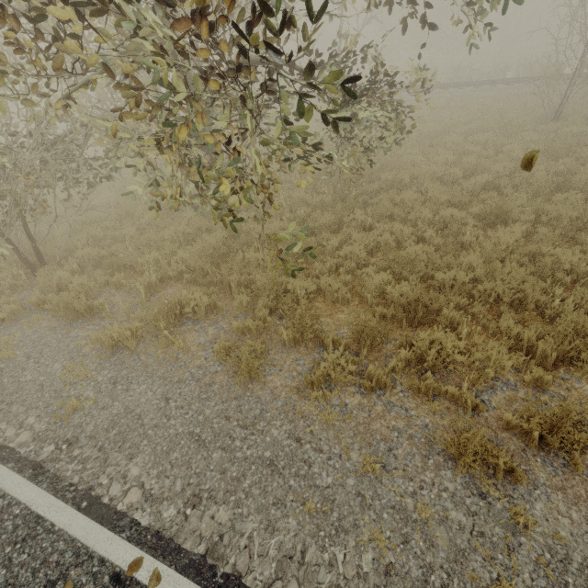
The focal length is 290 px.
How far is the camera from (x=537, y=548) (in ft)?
8.79

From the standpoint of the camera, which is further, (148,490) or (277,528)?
(148,490)

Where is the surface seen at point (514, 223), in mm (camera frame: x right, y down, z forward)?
(5461, -1737, 7266)

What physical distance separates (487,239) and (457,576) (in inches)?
235

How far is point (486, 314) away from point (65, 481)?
6.28 metres

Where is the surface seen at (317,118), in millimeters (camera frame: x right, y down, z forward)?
(1529, -11483, 19188)

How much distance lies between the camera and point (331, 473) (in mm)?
3305

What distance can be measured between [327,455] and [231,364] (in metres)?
1.96

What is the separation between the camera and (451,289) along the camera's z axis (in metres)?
5.36

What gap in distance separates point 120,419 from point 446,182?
1062 cm

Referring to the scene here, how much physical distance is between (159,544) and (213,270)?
485cm

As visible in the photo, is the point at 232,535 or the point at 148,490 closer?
the point at 232,535

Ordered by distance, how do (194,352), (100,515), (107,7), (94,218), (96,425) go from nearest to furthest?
(107,7) < (100,515) < (96,425) < (194,352) < (94,218)

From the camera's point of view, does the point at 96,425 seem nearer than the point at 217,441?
No

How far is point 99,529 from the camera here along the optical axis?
2977mm

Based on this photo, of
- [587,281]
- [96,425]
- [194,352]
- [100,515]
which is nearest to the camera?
[100,515]

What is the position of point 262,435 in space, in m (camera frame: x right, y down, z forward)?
(-0.40, 1.79, 3.71)

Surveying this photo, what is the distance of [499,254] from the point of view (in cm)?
571

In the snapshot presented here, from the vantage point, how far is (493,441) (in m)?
3.40

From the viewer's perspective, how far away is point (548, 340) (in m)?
4.05

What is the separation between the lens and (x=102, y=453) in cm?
372

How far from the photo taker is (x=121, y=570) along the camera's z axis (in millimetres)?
2709

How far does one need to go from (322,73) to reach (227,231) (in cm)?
396
